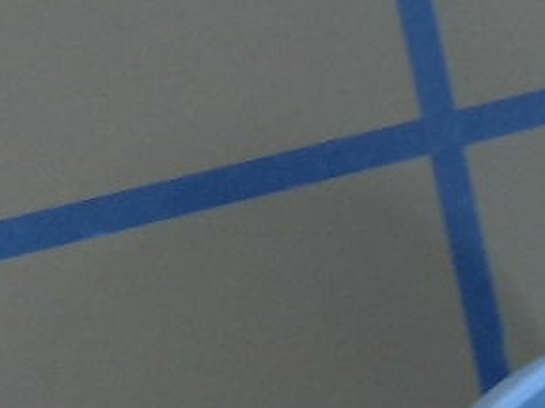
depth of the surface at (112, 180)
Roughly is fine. Around 0.23 m
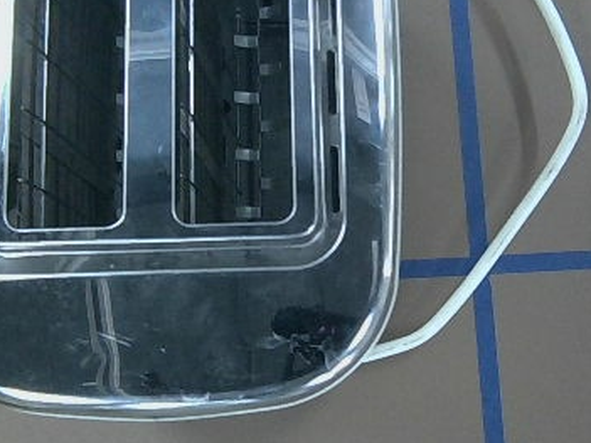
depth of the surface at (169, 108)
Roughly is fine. Around 0.25 m
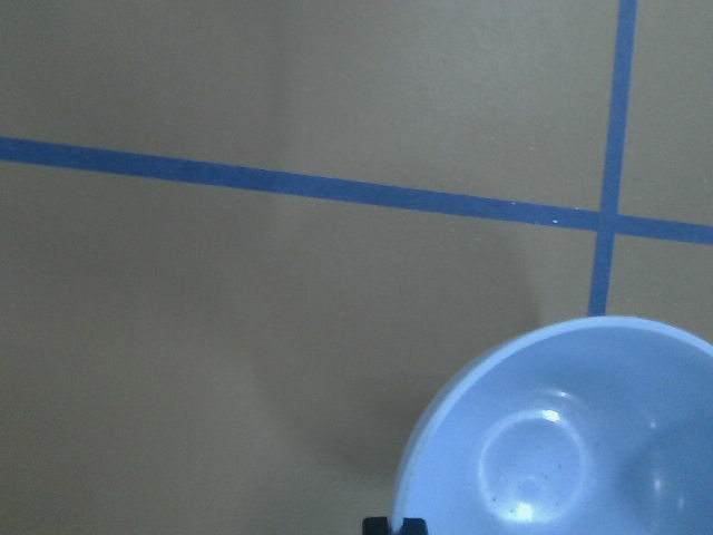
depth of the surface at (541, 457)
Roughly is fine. Around 0.21 m
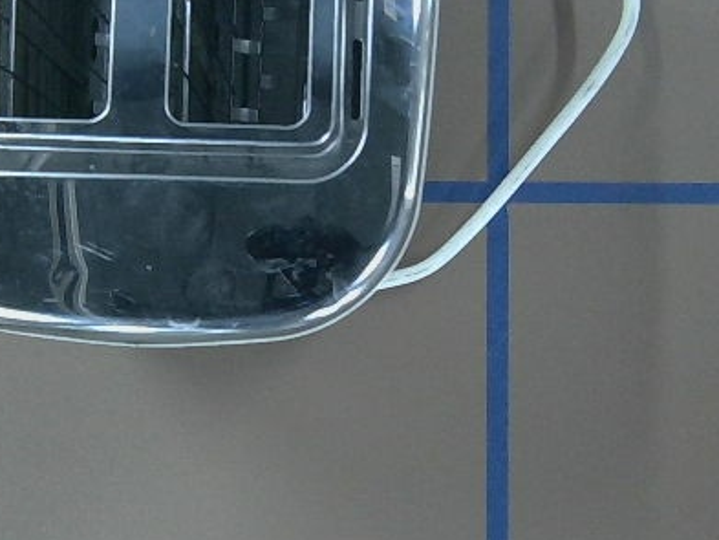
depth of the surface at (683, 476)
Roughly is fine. Around 0.41 m
